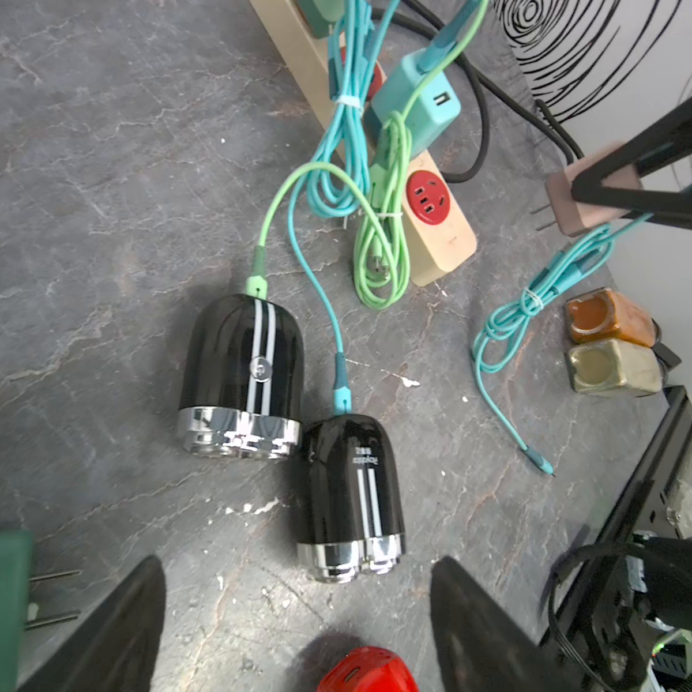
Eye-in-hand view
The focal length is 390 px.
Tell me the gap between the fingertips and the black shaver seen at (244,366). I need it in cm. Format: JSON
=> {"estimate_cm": 8.6}
